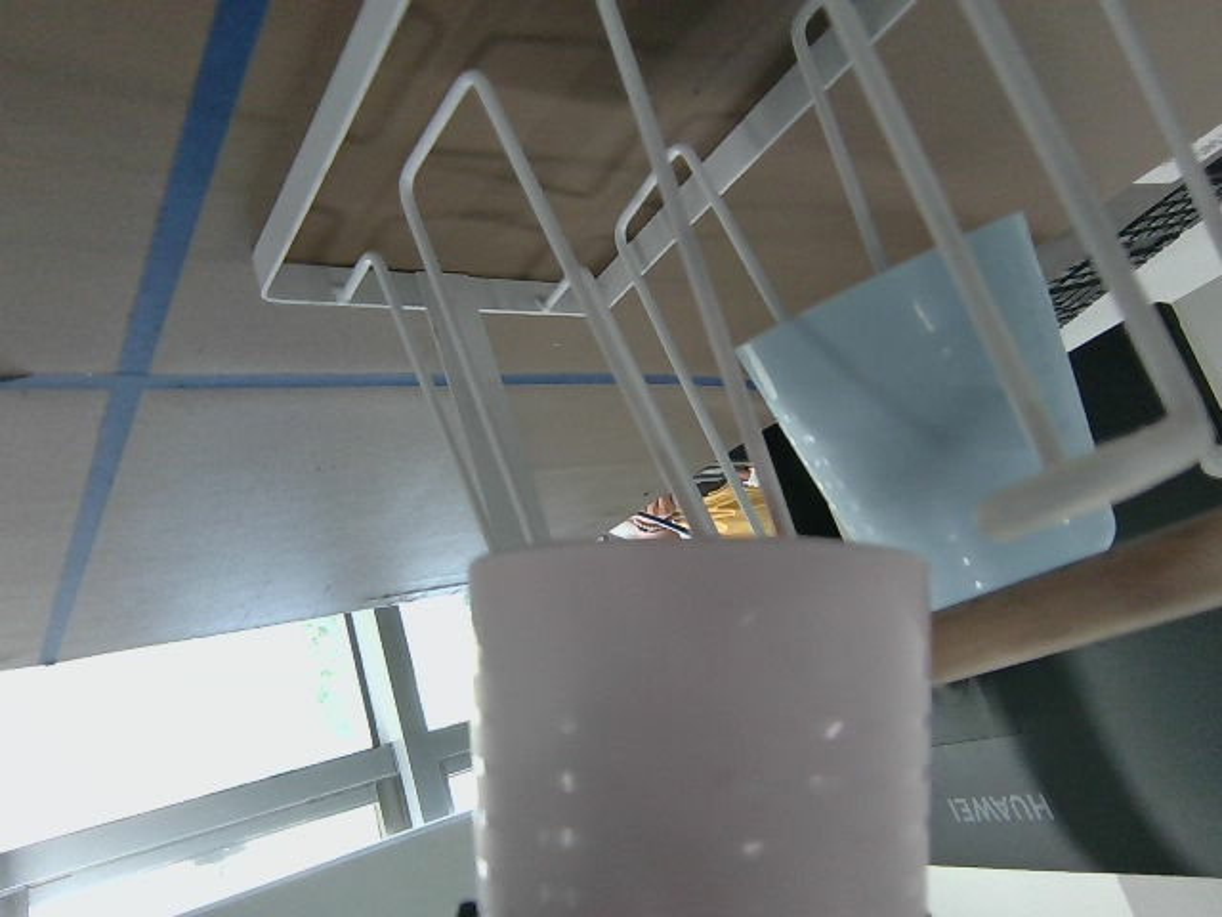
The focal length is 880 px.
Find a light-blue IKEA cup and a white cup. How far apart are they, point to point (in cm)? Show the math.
Light-blue IKEA cup: pixel (881, 386), depth ~ 19.9 cm
White cup: pixel (701, 725), depth ~ 9.5 cm
Gap across the image ~ 6.7 cm
Depth gap = 19.9 - 9.5 = 10.4 cm
Total distance = sqrt(gap across the image**2 + depth gap**2) = sqrt(6.7**2 + 10.4**2) = 12.4 cm
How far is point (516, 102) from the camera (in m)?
0.241
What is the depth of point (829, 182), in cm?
33.2
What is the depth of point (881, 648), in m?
0.105
